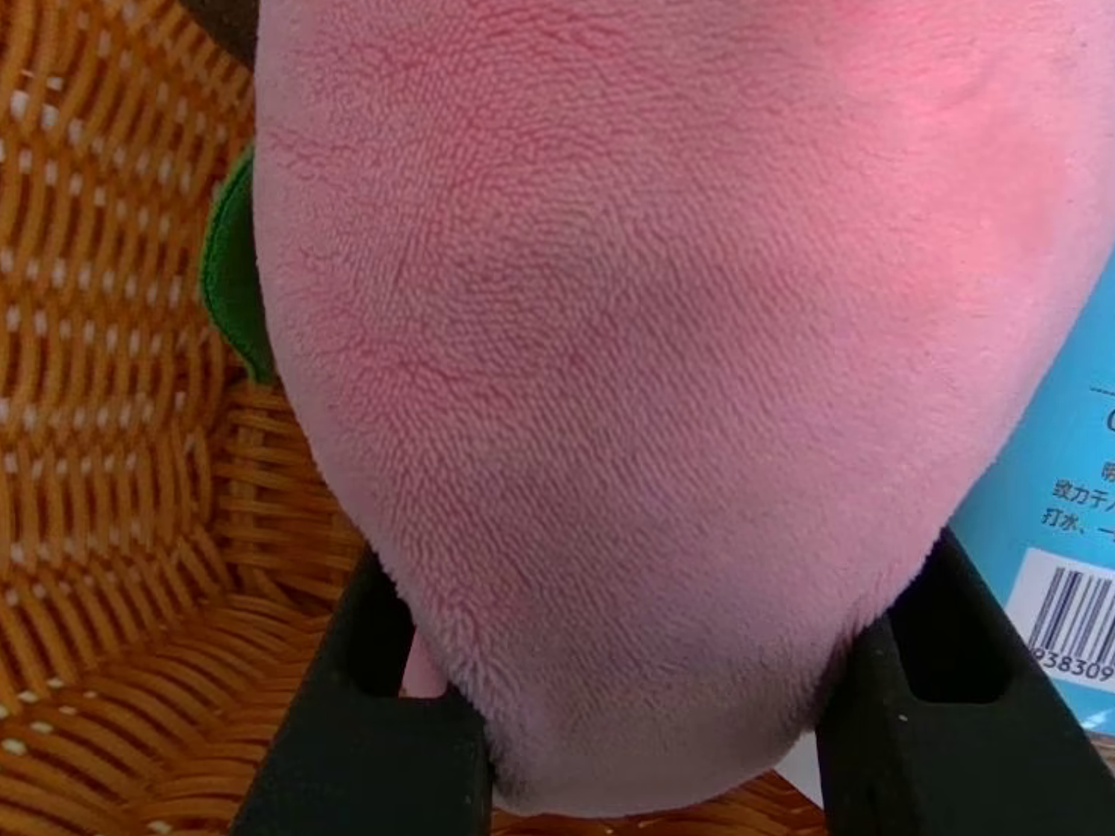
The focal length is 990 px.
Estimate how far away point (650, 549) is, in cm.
7.5
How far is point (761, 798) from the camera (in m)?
0.160
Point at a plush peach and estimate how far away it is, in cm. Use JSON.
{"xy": [680, 277], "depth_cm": 6.7}
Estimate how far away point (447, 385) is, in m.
0.072
